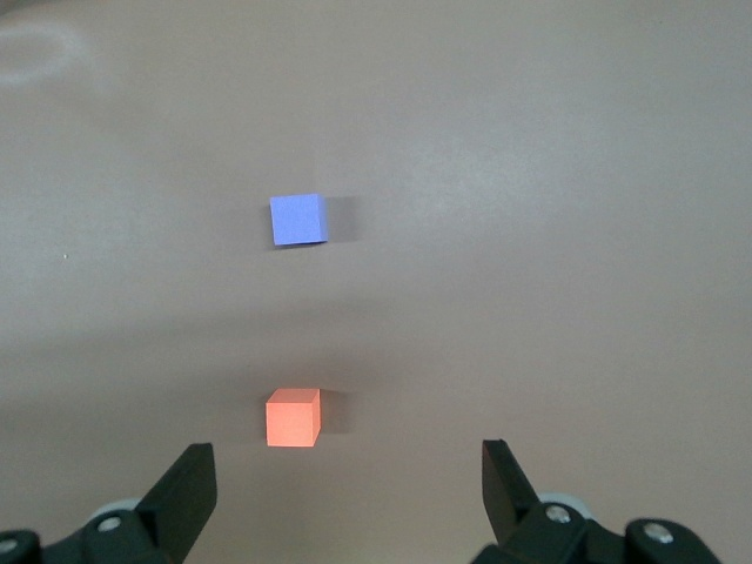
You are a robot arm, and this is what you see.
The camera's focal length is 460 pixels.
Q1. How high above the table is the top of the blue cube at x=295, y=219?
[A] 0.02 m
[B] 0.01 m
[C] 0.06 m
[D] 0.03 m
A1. C

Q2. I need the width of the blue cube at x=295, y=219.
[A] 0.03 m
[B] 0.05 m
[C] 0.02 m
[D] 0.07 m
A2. D

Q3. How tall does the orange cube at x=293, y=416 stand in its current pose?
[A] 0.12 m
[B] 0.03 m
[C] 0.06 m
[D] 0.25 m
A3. C

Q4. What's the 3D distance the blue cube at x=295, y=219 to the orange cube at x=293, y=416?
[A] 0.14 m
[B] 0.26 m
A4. B

